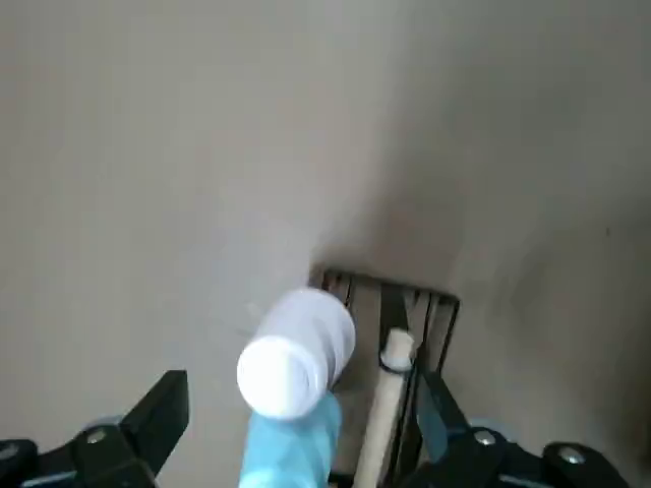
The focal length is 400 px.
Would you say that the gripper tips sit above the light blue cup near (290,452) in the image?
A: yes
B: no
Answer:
A: yes
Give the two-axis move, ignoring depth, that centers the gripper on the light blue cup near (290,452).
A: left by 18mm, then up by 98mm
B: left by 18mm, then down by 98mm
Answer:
B: left by 18mm, then down by 98mm
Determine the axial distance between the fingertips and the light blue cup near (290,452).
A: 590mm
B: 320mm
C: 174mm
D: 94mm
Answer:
D: 94mm
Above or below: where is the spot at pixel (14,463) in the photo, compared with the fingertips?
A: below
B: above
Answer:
A: below
